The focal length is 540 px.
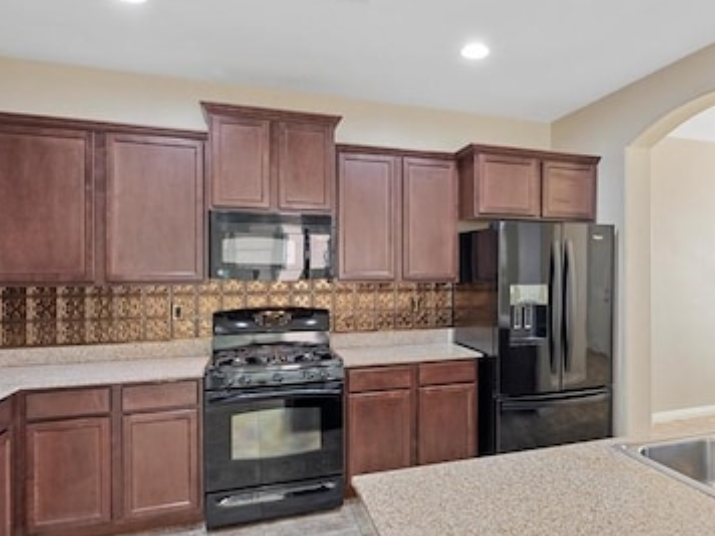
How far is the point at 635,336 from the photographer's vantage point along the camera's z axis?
3.45 m

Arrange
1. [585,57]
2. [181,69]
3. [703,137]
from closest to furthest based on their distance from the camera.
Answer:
1. [585,57]
2. [181,69]
3. [703,137]

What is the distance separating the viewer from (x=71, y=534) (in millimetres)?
3071

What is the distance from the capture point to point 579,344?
3.40 m

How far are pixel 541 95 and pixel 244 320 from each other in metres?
2.60

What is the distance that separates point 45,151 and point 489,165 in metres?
2.66

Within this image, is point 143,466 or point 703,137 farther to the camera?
point 703,137

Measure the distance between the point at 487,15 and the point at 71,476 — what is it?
317cm

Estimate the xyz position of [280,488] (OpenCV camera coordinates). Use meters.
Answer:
(-0.41, 1.27, 3.23)

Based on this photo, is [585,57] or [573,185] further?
[573,185]

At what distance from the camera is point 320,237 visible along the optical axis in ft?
11.8

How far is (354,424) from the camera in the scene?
336 cm

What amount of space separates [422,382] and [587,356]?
3.68 feet

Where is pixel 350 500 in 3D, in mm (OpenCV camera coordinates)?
(-16, 1462, 3444)

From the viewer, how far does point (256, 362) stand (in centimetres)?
331

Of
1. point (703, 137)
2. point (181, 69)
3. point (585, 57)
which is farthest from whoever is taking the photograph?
point (703, 137)

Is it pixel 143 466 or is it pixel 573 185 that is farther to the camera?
pixel 573 185

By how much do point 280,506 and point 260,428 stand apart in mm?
469

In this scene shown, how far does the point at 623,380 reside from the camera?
11.3 ft

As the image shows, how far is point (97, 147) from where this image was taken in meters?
3.39

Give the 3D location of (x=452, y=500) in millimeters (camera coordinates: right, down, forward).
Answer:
(246, 581, 1326)

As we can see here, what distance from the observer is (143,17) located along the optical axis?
288 cm

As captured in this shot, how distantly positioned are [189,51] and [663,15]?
8.49ft
